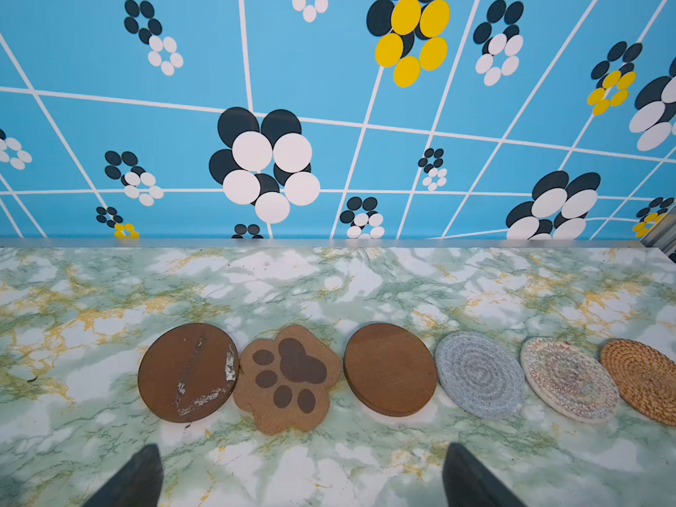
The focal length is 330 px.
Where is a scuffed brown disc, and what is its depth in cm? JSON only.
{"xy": [187, 375], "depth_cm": 37.4}
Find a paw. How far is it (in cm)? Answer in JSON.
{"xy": [291, 369], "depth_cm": 39.0}
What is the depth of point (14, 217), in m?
0.509
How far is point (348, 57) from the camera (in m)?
0.394
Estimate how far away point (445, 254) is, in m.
0.543
